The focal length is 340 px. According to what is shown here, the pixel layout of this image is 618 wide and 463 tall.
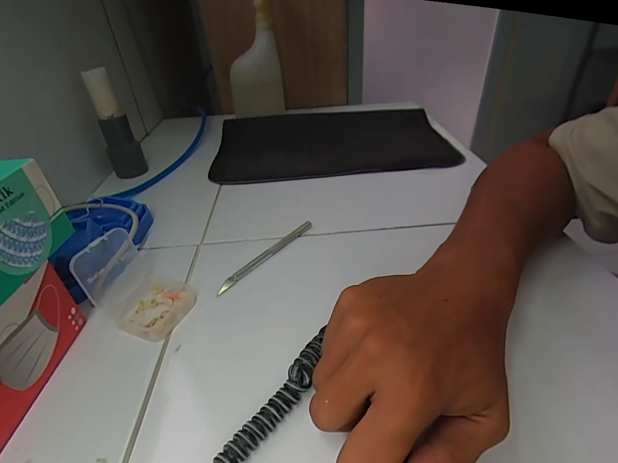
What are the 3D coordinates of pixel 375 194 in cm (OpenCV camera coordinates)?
(10.7, -6.0, 55.4)

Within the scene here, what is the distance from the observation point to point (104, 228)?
36.1cm

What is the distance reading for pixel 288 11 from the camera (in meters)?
0.525

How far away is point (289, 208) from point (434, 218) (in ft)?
0.848

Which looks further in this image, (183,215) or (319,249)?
(183,215)

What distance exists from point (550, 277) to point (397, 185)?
26.2 centimetres

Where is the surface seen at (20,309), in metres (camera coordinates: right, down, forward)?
(-0.200, 0.054, 0.238)

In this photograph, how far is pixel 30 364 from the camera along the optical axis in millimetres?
243

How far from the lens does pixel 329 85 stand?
2.370 ft

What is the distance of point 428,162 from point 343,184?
5.11 inches

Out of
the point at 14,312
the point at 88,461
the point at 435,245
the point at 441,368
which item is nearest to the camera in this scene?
the point at 441,368

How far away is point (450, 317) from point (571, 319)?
0.157m

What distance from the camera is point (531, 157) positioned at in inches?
13.49

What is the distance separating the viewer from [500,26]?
176.9 cm

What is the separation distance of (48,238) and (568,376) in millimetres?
375

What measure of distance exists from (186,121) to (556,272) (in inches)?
29.63

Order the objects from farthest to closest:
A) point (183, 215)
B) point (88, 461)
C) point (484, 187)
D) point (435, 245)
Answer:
point (183, 215), point (435, 245), point (484, 187), point (88, 461)

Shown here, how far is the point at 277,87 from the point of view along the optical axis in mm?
653

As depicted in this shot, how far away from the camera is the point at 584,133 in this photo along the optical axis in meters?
0.315

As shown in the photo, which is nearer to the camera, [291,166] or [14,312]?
[14,312]

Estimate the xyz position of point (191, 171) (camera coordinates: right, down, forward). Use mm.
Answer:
(-180, -93, 529)

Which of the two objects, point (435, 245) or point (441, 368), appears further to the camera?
point (435, 245)

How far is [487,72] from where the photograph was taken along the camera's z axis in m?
1.843
